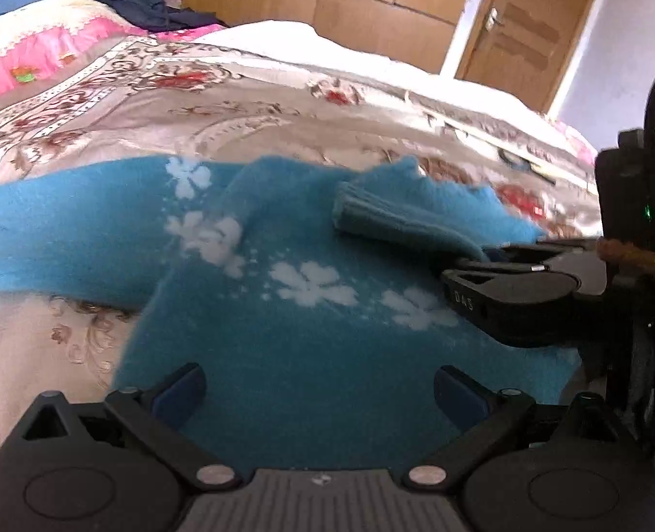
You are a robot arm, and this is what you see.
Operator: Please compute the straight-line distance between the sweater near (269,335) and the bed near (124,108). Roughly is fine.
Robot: 40 cm
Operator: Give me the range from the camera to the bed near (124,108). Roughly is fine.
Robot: 39 cm
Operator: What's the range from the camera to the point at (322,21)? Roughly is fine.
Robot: 174 cm
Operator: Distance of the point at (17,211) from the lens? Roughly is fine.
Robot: 20 cm
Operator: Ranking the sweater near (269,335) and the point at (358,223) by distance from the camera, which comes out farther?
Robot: the point at (358,223)
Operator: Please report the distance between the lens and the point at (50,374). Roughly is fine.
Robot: 14 cm
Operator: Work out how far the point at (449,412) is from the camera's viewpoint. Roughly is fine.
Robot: 12 cm
